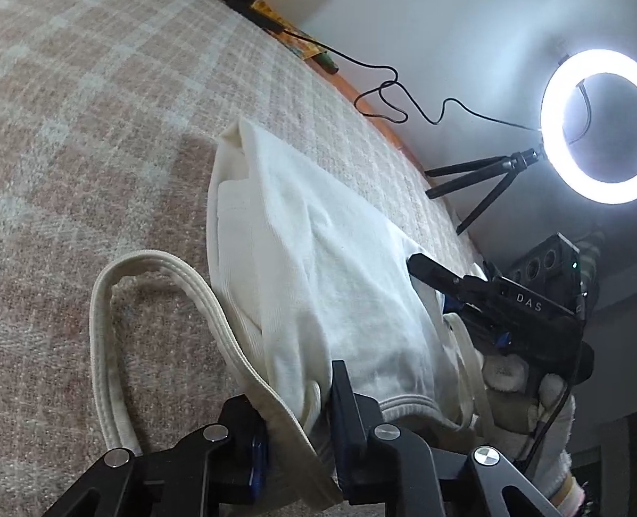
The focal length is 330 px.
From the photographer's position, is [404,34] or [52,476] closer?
[52,476]

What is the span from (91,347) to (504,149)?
2.039ft

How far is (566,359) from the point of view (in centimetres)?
13.9

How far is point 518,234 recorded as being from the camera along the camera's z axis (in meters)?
0.706

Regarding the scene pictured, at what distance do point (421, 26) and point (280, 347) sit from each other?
446 millimetres

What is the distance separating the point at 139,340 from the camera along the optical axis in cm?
9.7

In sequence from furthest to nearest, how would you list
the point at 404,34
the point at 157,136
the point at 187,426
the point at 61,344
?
the point at 404,34 > the point at 157,136 > the point at 187,426 > the point at 61,344

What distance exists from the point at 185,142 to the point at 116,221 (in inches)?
2.42

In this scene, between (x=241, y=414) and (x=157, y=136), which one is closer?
(x=241, y=414)

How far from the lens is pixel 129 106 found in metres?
0.129

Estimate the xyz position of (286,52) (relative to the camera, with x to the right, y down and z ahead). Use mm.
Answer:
(-31, -222, 298)

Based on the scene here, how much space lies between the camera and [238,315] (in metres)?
0.106

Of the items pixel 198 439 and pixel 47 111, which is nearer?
pixel 198 439

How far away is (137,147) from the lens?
12.5 cm

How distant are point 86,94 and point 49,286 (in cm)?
9.6

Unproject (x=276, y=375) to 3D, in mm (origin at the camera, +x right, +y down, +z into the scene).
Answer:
(-13, 36, 95)

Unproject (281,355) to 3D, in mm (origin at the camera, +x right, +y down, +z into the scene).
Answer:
(-11, 31, 99)

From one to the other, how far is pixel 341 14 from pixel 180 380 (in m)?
0.436

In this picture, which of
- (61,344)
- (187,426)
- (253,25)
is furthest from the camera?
(253,25)

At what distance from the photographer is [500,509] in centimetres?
4.3

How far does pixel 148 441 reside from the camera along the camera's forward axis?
0.083 meters

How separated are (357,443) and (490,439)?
0.164 metres

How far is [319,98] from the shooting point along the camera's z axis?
297mm
